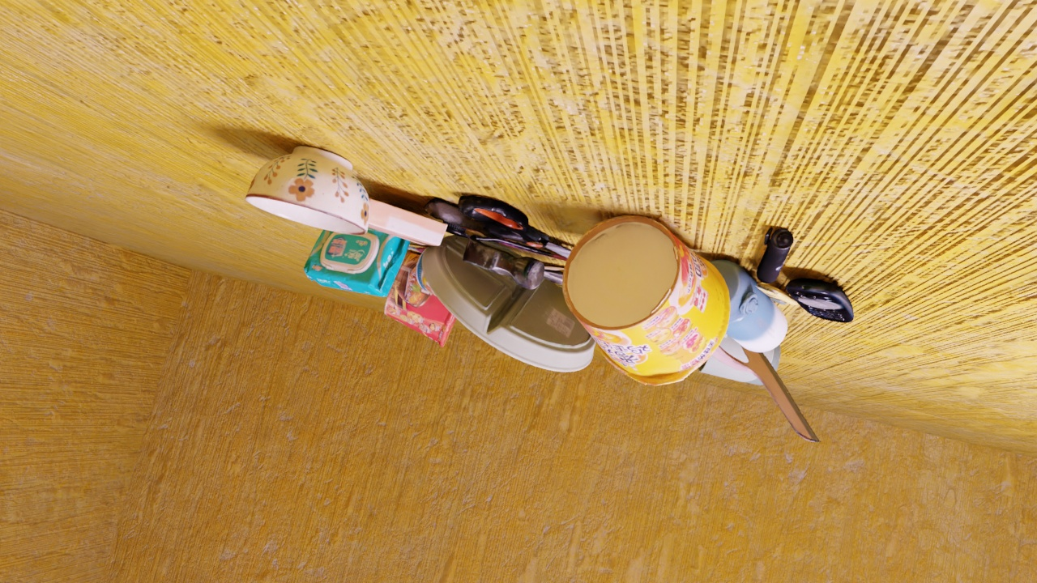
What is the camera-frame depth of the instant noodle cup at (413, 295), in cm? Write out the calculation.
Opposite edges: (392, 286), (454, 322)
Physical size across the line of sight ≈ 11.5 cm
Size in the image = sqrt((454 - 392)^2 + (322 - 286)^2) = 72 px
Focal length ≈ 740 px
Depth = focal length * physical size / size in the image = 740 * 11.5 / 72 = 118.2 cm
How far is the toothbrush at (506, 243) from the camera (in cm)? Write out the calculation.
Opposite edges: (446, 227), (565, 256)
Physical size across the line of sight ≈ 14.5 cm
Size in the image = sqrt((565 - 446)^2 + (256 - 227)^2) = 122 px
Depth = focal length * physical size / size in the image = 740 * 14.5 / 122 = 88.0 cm
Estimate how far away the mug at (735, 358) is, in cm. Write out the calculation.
Opposite edges: (712, 355), (777, 368)
Physical size across the line of sight ≈ 10.0 cm
Size in the image = sqrt((777 - 712)^2 + (368 - 355)^2) = 66 px
Depth = focal length * physical size / size in the image = 740 * 10.0 / 66 = 112.1 cm
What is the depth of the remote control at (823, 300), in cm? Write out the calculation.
Opposite edges: (785, 291), (852, 305)
Physical size across the line of sight ≈ 6.8 cm
Size in the image = sqrt((852 - 785)^2 + (305 - 291)^2) = 68 px
Depth = focal length * physical size / size in the image = 740 * 6.8 / 68 = 74.0 cm
